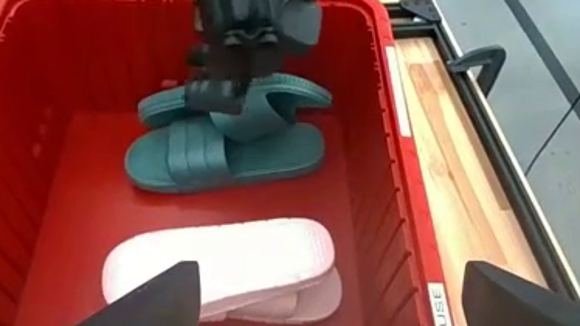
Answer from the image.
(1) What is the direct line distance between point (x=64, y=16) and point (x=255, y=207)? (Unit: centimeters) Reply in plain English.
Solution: My estimate is 31.5 cm.
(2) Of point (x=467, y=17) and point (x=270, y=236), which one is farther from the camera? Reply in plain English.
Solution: Point (x=467, y=17) is further.
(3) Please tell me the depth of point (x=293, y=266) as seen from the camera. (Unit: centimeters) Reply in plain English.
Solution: Estimated at 49.4 cm.
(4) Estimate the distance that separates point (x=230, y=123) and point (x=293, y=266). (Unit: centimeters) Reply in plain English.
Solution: Roughly 20.4 cm.
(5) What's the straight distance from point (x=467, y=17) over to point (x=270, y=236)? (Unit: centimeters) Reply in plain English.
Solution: Roughly 209.4 cm in a straight line.
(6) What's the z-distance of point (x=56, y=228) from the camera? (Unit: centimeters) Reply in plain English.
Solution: Roughly 60.1 cm from the viewpoint.
